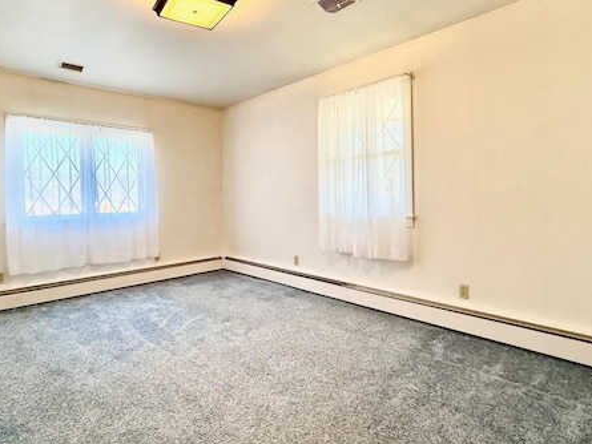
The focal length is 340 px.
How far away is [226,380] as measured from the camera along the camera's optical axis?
2.17m

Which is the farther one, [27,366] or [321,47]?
[321,47]

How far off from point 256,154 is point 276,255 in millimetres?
1478

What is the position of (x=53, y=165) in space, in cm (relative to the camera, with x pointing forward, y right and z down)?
(384, -277, -66)

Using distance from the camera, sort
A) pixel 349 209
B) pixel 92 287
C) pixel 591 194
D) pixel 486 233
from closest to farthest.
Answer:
1. pixel 591 194
2. pixel 486 233
3. pixel 349 209
4. pixel 92 287

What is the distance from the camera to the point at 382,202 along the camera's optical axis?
10.9ft

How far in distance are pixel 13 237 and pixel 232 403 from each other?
10.8 ft

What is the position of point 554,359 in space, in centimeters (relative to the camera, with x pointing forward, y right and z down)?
(243, 178, 94)

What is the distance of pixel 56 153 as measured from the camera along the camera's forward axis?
386 cm

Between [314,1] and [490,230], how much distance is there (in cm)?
223

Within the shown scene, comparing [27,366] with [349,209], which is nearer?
[27,366]

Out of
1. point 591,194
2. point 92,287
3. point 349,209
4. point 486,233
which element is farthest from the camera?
point 92,287

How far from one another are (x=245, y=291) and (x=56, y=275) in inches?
87.1

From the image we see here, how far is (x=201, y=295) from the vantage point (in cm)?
401

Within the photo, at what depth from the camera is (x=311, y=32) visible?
2.89 metres

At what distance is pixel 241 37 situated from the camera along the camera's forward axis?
2951mm

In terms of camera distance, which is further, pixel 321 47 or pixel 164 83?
pixel 164 83

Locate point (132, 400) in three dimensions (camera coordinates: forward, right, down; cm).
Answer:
(197, -92, 100)

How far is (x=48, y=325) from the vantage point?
3172mm

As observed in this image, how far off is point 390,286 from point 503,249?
3.53 ft

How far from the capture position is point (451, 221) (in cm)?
295

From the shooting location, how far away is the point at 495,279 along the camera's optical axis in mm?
2744

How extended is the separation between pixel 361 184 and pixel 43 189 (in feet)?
11.5
